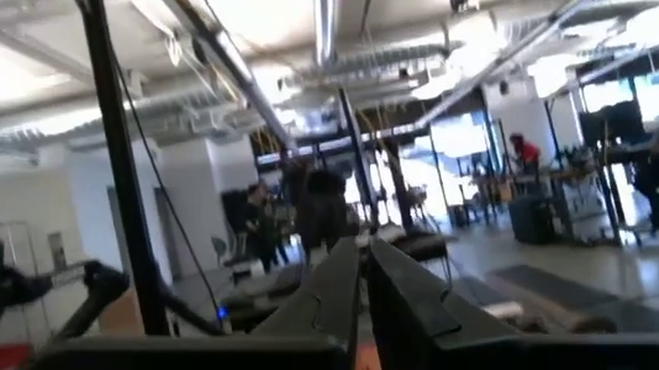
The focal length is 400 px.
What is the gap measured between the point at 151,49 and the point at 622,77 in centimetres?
558.2

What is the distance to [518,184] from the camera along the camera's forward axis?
5570 millimetres

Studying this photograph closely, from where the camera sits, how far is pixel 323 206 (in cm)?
56.8

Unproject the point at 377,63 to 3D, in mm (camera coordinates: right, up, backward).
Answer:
(572, 1466, -4839)

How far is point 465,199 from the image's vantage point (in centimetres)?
570.3

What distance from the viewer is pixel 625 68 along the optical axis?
16.322 feet

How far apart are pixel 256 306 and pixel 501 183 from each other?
203.65 inches

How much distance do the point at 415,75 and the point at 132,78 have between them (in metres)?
3.572

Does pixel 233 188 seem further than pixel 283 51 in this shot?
Yes

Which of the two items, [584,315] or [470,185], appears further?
[470,185]

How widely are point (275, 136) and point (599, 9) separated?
3987 millimetres

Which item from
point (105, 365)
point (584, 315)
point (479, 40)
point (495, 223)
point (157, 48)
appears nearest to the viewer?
point (105, 365)

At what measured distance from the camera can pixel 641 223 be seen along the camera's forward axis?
464.1 centimetres

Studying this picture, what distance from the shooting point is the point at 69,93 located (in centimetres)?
438.1

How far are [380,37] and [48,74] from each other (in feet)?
11.369

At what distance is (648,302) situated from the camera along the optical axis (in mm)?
2832

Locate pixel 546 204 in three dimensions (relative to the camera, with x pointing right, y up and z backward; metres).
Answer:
(2.830, -0.250, -5.233)

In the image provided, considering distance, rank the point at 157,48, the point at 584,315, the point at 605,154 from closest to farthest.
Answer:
the point at 584,315
the point at 157,48
the point at 605,154

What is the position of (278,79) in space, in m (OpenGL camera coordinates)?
(-0.592, 1.218, -4.628)

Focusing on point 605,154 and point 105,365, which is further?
point 605,154

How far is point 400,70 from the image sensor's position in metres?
5.180

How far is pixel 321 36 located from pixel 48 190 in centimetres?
389.2

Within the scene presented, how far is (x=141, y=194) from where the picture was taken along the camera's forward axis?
78.0 cm
